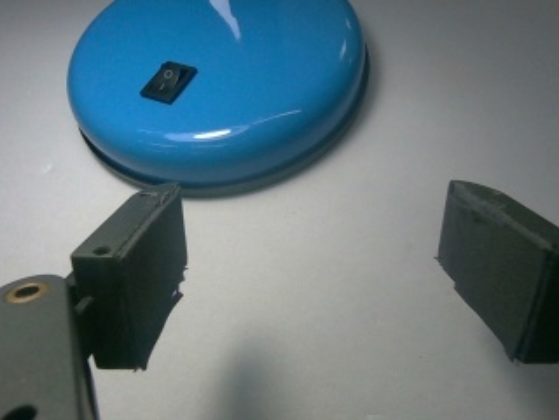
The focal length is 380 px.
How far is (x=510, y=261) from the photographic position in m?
0.074

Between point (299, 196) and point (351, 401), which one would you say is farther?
point (299, 196)

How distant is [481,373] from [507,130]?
0.337 feet

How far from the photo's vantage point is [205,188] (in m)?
0.154

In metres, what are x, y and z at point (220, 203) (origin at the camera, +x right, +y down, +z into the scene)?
(-0.024, -0.003, 0.156)

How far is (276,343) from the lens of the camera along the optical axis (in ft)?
0.414

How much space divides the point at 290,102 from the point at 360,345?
3.63 inches

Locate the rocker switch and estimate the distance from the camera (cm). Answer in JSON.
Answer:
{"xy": [168, 81], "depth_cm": 15.6}

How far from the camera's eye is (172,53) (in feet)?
0.545

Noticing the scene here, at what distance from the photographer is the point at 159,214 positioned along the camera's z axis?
8.3 cm

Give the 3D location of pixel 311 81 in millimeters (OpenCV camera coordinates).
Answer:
(13, -52, 152)

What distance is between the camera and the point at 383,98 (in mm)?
176

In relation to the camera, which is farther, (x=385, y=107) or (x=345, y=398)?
(x=385, y=107)

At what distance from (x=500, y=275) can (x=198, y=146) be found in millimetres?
108

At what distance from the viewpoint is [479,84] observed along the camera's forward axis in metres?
0.175

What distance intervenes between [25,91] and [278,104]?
14.7cm

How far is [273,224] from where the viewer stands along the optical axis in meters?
0.149

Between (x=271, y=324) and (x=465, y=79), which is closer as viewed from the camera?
(x=271, y=324)
